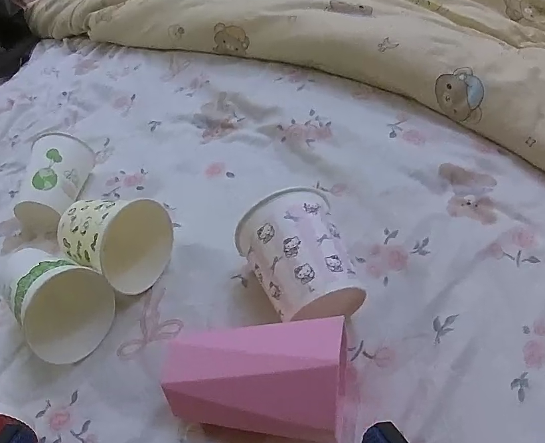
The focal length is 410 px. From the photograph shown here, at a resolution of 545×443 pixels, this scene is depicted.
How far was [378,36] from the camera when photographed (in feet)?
1.234

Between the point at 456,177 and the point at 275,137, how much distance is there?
16.7cm

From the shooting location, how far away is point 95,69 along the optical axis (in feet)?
1.887

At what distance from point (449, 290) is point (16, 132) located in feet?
1.800

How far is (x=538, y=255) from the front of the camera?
0.253 meters

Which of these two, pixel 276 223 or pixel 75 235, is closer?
pixel 276 223

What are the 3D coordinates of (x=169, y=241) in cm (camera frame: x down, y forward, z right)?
(1.4, 30.2, -7.7)

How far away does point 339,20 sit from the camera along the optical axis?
408 millimetres

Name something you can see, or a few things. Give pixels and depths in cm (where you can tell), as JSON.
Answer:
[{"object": "Hello Kitty cup", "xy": [298, 256], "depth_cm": 22.7}, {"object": "yellow bear-print duvet", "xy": [480, 4]}, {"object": "pink faceted cup", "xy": [261, 382], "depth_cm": 18.1}]

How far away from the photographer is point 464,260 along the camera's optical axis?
0.264 m

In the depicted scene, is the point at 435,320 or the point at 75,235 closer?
the point at 435,320

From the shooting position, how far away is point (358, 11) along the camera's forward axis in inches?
16.66

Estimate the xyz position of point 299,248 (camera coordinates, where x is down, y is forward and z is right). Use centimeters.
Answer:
(1.5, 23.0, 1.5)

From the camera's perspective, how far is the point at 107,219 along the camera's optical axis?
0.254 metres

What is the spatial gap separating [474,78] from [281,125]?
7.53 inches

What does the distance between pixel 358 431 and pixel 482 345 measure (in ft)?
0.309

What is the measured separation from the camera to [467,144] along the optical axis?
337 mm

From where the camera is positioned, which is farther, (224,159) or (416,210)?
(224,159)
